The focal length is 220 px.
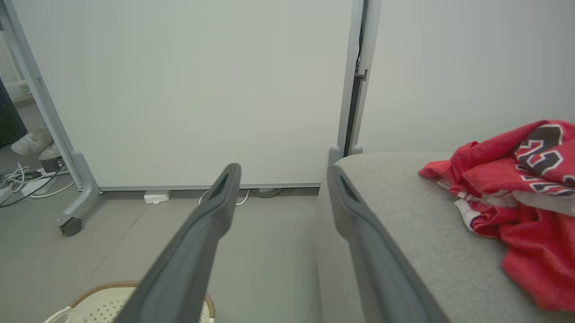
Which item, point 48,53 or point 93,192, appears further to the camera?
point 93,192

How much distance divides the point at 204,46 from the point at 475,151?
675 millimetres

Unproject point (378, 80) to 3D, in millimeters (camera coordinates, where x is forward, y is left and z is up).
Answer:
(674, -291, 252)

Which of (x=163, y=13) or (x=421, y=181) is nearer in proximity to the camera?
(x=421, y=181)

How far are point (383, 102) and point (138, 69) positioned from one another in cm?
77.1

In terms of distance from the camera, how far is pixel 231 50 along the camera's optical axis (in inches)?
24.81

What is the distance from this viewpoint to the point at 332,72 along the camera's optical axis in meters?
0.66

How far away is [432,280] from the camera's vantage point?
23.2cm

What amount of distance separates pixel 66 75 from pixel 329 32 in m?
0.81

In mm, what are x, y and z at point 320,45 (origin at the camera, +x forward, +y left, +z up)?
(628, -103, 333)

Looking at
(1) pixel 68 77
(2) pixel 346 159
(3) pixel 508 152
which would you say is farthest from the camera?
(1) pixel 68 77

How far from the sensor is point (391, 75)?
666mm

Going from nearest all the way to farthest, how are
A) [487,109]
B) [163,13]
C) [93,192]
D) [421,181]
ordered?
[421,181]
[163,13]
[487,109]
[93,192]

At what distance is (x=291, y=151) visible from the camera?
0.80 metres

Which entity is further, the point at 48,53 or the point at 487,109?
the point at 487,109

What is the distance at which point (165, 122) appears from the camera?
73.3 cm

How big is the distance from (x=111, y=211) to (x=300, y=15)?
978 millimetres

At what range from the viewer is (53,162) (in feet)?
3.52

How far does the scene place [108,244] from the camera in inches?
27.88

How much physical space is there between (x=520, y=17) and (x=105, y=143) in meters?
1.38

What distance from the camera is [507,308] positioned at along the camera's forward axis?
0.641ft

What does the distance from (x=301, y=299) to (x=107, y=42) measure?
898 mm

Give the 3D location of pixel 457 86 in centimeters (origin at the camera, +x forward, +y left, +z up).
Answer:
(67.9, -55.5, 23.8)
